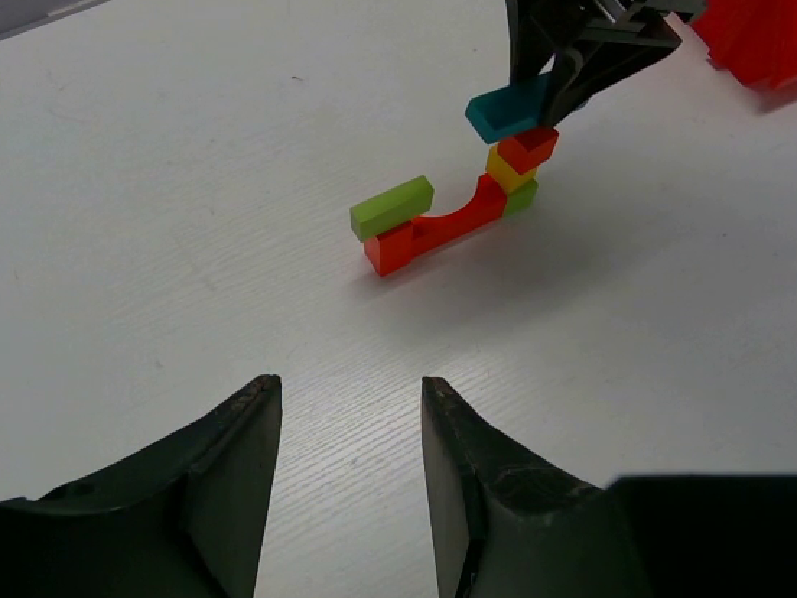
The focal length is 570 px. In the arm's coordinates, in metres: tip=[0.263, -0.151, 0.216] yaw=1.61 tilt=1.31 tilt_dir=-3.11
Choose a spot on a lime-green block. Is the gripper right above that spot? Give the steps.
Lime-green block: pixel (394, 207)
Spot straight below the gripper: (361, 495)
Gap right in the picture ≈ 0.020 m
Gap up in the picture ≈ 0.153 m
Picture right, in the arm's axes = (cos(yaw), sin(yaw)) = (cos(1.61), sin(1.61)) = (-0.039, 0.999)
Picture up, in the arm's axes = (-sin(yaw), cos(yaw)) = (-0.999, -0.039)
Move = gap right × picture right + gap up × picture up = 0.020 × (-0.039, 0.999) + 0.153 × (-0.999, -0.039) = (-0.154, 0.014) m
Goal = tip + move = (0.263, -0.151) + (-0.154, 0.014) = (0.109, -0.137) m
Length of the move = √((-0.154)² + 0.014²) = 0.155 m
Lined up (within 0.02 m)? 0.155 ≥ 0.02, so no
